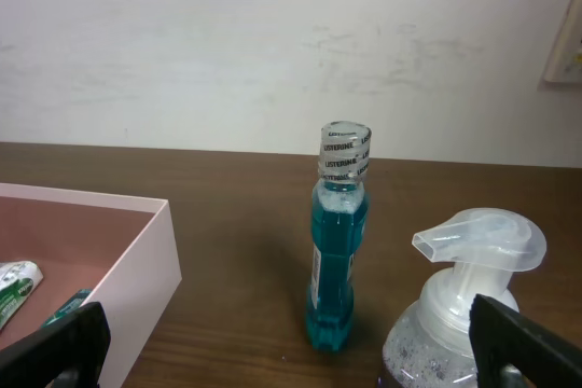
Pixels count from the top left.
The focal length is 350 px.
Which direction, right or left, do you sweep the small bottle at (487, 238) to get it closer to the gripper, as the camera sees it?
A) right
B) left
B

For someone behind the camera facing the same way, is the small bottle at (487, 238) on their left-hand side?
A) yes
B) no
B

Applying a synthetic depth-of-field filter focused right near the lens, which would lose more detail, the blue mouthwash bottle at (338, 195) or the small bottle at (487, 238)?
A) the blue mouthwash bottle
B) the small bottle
A

